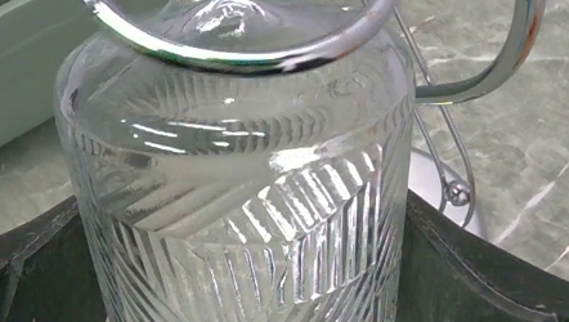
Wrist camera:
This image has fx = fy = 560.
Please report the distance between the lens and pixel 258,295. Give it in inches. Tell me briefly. Pixel 258,295 appears at a camera distance of 4.0 inches.
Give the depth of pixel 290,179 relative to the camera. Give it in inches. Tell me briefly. Pixel 290,179 is at a depth of 3.7 inches.
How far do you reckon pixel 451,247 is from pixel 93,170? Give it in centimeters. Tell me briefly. Measured in 3D, the distance from pixel 451,247 to pixel 93,170 is 6.4 centimeters.
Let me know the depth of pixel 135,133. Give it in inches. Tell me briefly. From the viewpoint of this photo, pixel 135,133 is 3.6 inches away.
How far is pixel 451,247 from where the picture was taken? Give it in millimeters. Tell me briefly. In camera coordinates, pixel 451,247 has a depth of 100 millimeters.
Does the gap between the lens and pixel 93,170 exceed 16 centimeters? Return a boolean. false
